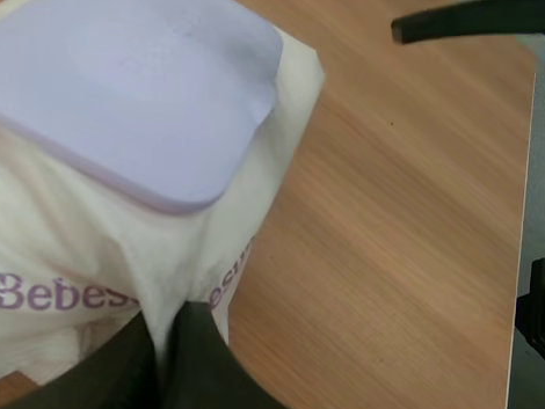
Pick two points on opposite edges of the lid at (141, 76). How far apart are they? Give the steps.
True size ≈ 7.5 cm
Opposite edges: (21, 7), (250, 138)
Apparent size = √((250 - 21)² + (138 - 7)²) = 264 px
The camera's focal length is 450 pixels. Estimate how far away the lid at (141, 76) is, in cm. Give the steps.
Depth = focal length · true size / apparent size = 450 · 7.5 / 264 = 12.8 cm
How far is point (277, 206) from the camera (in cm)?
23.2
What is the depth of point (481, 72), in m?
0.455
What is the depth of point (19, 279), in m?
0.114
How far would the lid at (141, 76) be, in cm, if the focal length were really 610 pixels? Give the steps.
Depth = focal length · true size / apparent size = 610 · 7.5 / 264 = 17.3 cm
